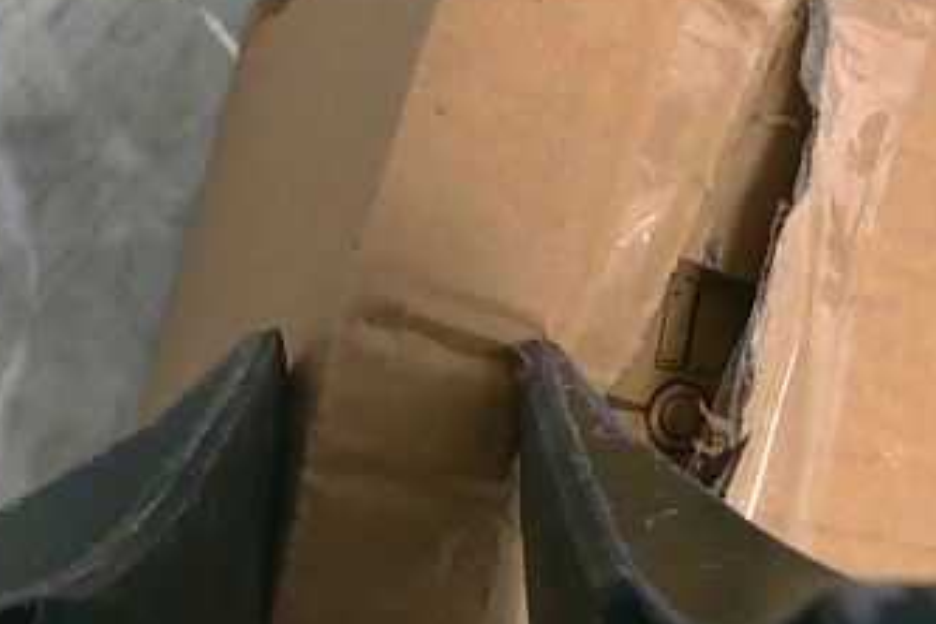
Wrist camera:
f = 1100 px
fingertips → the box at [524, 108] - 3.8 cm
